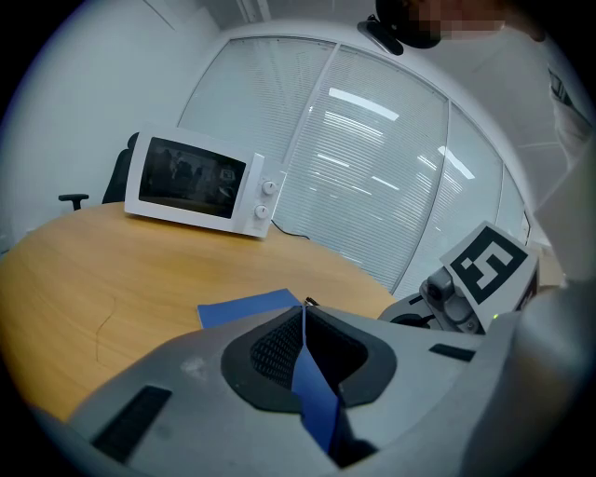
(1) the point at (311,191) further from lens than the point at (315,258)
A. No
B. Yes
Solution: B. Yes
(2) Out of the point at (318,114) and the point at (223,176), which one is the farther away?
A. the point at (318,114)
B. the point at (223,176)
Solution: A. the point at (318,114)
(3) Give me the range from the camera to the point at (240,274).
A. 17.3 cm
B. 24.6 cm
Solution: B. 24.6 cm
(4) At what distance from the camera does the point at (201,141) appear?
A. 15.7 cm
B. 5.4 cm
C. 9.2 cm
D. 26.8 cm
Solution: D. 26.8 cm
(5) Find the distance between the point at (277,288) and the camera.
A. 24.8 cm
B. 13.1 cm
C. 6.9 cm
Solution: A. 24.8 cm
